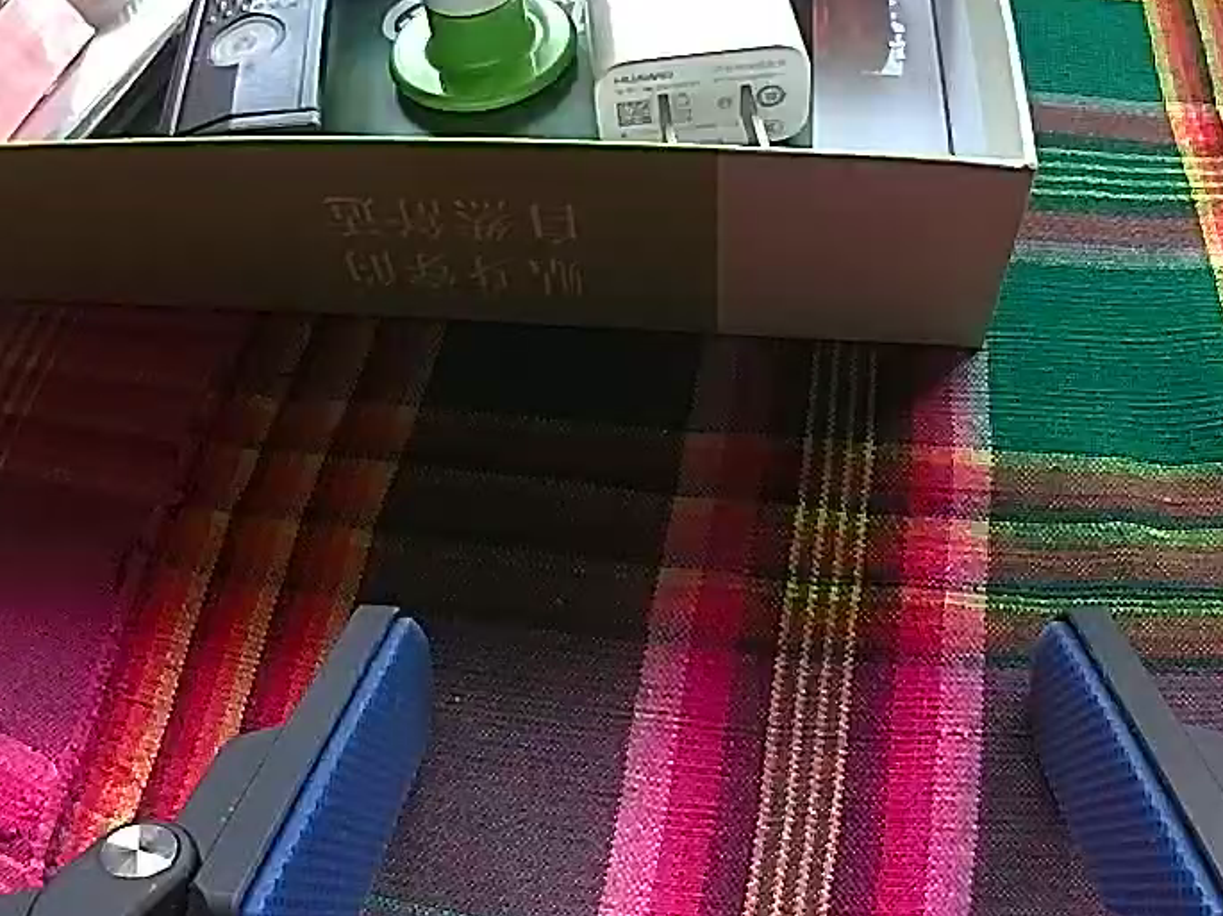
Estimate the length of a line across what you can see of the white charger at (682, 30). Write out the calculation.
Actual size ~ 3.2 cm
Opposite edges: (586, 35), (798, 25)
Apparent size = sqrt((798 - 586)**2 + (35 - 25)**2) = 212 px
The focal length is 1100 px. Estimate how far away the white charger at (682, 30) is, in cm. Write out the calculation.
Distance = focal length * actual size / apparent size = 1100 * 3.2 / 212 = 16.6 cm
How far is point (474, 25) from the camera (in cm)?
17.1
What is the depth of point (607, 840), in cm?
11.0
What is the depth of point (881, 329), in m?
0.146
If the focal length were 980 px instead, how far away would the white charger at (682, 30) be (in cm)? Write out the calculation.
Distance = focal length * actual size / apparent size = 980 * 3.2 / 212 = 14.8 cm
